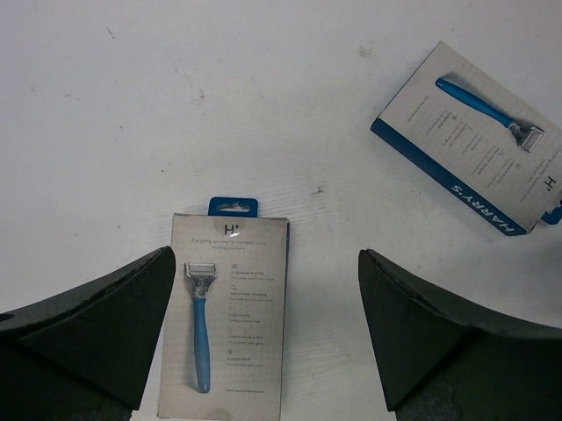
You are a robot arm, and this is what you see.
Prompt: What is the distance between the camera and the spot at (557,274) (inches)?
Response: 14.3 inches

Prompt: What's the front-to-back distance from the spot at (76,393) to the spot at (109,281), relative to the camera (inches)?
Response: 0.9 inches

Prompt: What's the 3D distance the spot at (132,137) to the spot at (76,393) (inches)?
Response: 13.7 inches

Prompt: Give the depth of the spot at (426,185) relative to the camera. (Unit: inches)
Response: 14.7 inches

